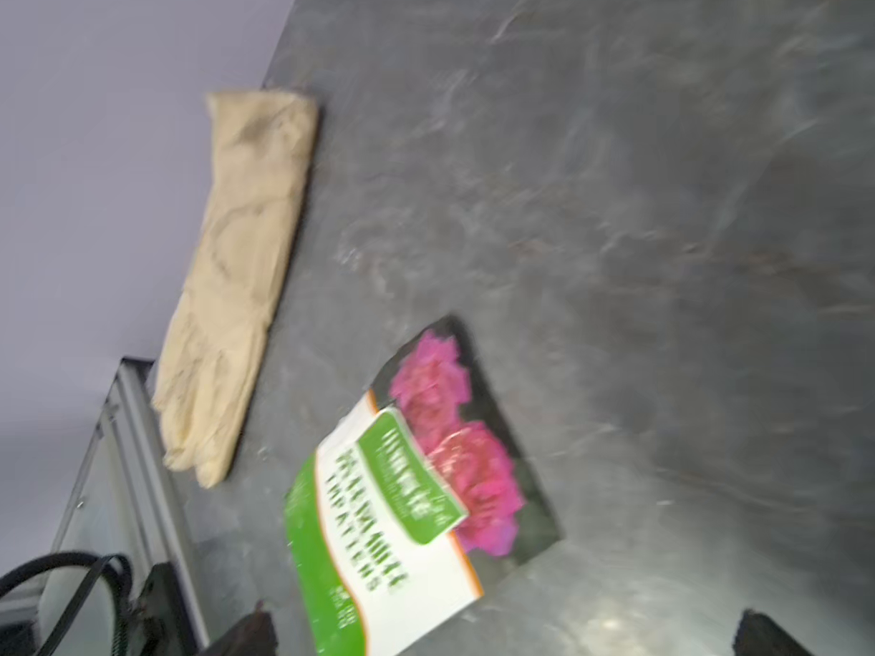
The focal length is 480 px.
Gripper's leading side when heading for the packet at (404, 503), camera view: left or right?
left

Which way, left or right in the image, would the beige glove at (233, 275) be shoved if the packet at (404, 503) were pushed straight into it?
left

